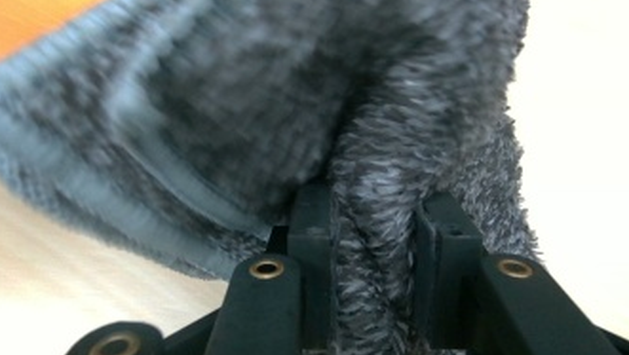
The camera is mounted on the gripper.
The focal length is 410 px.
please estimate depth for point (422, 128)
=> 8.6 cm.
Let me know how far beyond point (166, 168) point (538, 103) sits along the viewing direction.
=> 10.6 cm.
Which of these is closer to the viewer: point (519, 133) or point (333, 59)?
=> Point (333, 59).
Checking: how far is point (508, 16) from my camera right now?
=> 8.6 cm.
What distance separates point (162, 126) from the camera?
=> 8.0 cm.
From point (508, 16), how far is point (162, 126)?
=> 7.4 cm.
